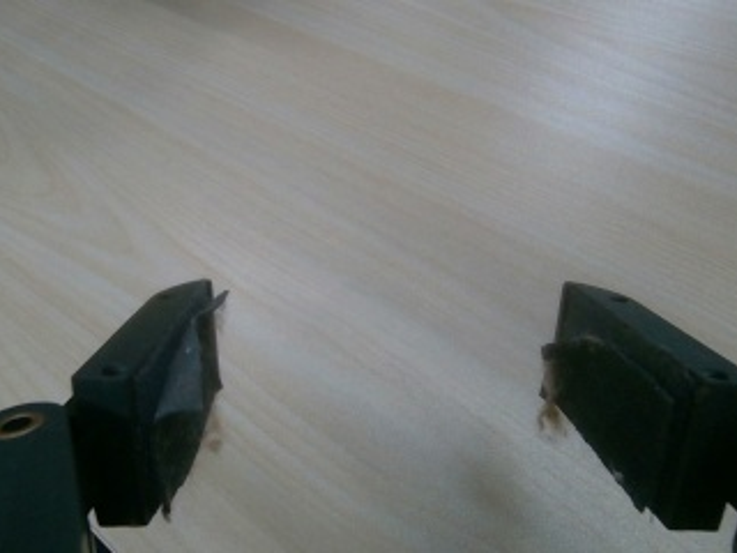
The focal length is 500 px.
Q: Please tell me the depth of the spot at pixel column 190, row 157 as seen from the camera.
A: 18.6 centimetres
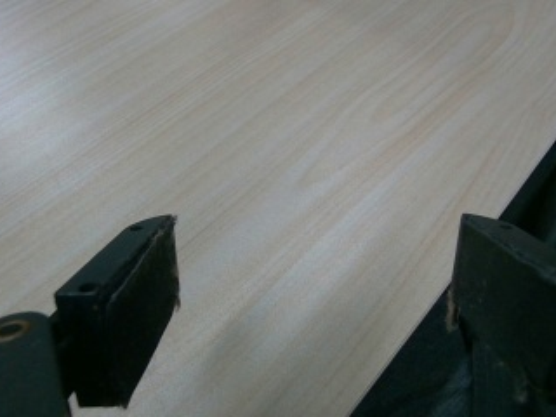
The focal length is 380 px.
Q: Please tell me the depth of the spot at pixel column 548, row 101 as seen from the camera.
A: 17.4 centimetres
